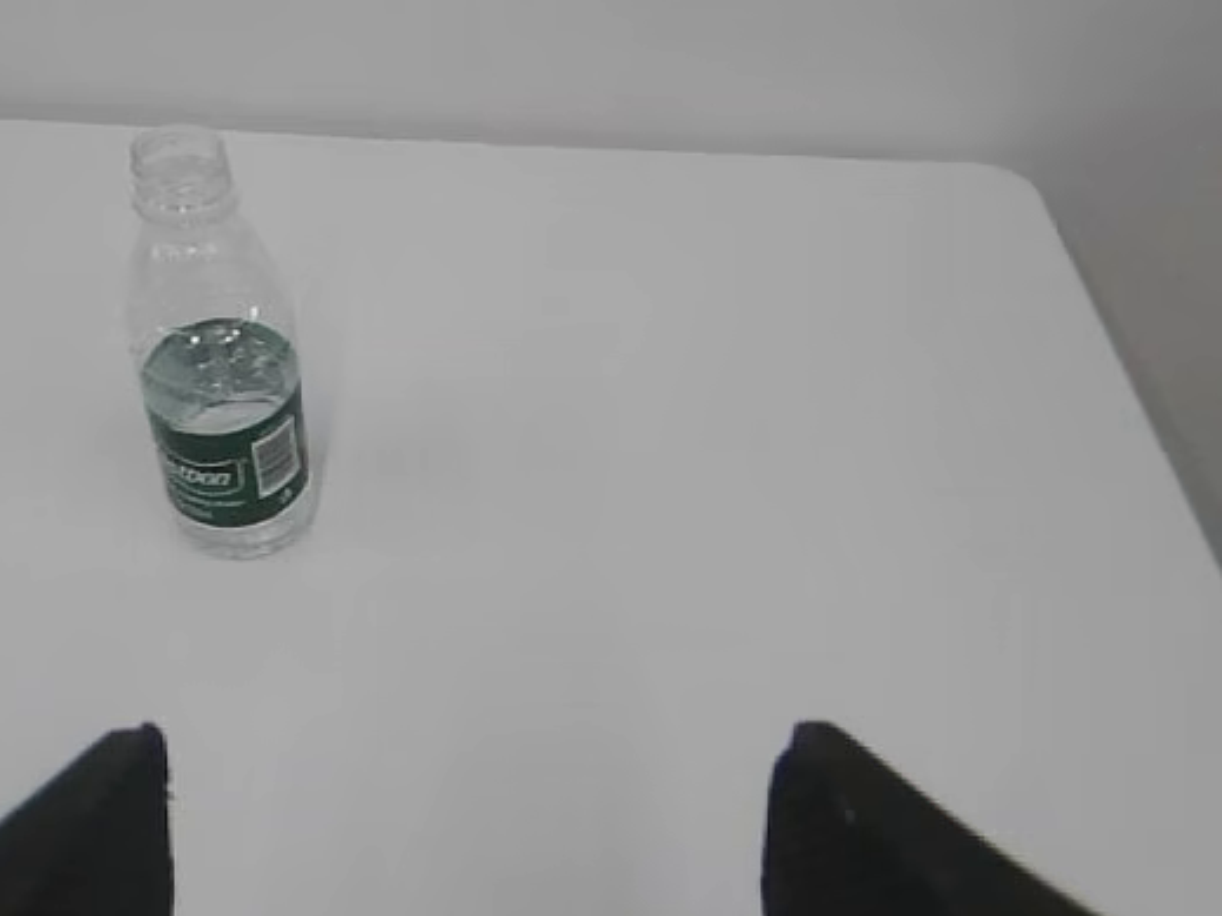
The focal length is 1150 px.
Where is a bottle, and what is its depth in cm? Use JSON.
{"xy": [210, 307], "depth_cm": 38.8}
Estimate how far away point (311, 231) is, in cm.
61.9
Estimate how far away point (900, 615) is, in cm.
46.5
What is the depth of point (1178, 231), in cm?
69.7
